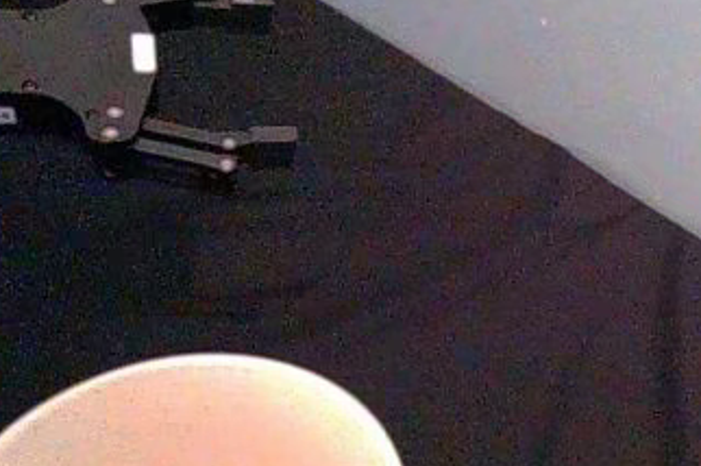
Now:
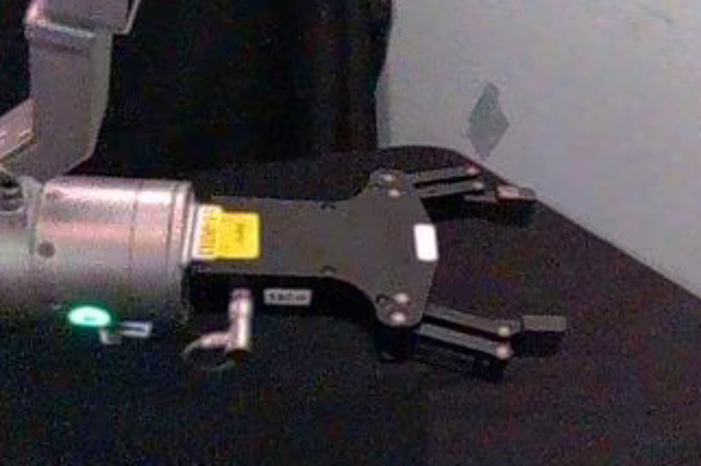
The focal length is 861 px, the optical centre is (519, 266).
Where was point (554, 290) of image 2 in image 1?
[343, 104]
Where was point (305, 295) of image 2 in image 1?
[8, 112]
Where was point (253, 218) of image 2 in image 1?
out of view
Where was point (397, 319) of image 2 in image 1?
[109, 134]
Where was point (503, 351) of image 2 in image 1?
[228, 164]
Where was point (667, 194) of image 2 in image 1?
[457, 1]
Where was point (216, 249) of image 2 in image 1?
out of view
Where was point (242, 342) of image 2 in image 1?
out of view
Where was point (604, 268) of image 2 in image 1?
[397, 80]
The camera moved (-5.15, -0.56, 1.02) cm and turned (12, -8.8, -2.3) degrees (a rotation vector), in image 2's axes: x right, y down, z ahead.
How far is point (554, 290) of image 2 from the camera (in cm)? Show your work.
Same point in image 1: (343, 104)
Lens distortion: small
With the camera's turn undone = (343, 104) rotated by (-12, 8.8, 2.3) degrees = (483, 284)
Parallax in x = 483 - 554 = -71 px
Pixels from centre = 483 - 519 = -36 px
Depth = (focal length · move right - pixels from centre · move ahead) / parallax = (861 · (-5.15) - (-36) · 1.02) / (-71) = (-4434.15 - (-36.72)) / (-71) = -4397.43 / (-71) = 61.9 cm
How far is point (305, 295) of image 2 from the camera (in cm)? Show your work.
Same point in image 1: (8, 112)
Lens distortion: small
With the camera's turn undone = (8, 112) rotated by (-12, 8.8, 2.3) degrees = (182, 283)
Parallax in x = 182 - 305 = -123 px
Pixels from centre = 182 - 519 = -337 px
Depth = (focal length · move right - pixels from centre · move ahead) / parallax = (861 · (-5.15) - (-337) · 1.02) / (-123) = (-4434.15 - (-343.74)) / (-123) = -4090.41 / (-123) = 33.3 cm
